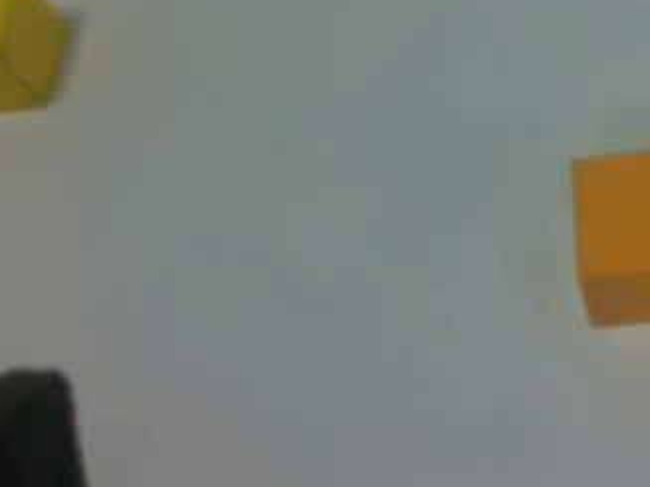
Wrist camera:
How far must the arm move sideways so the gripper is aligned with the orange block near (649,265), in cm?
right by 5.1cm
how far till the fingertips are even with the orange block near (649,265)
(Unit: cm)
about 20.0cm
